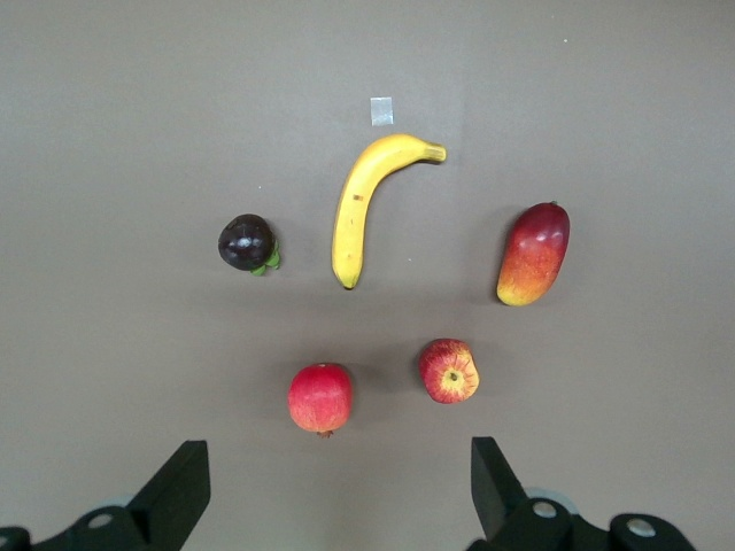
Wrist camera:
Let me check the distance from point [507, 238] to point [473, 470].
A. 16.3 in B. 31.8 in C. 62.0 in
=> A. 16.3 in
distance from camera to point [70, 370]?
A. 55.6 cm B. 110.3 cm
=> A. 55.6 cm
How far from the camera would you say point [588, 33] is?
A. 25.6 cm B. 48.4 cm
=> B. 48.4 cm
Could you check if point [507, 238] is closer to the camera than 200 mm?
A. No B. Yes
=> A. No
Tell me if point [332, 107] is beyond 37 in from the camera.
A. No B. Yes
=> A. No
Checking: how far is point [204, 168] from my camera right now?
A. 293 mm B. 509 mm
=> B. 509 mm
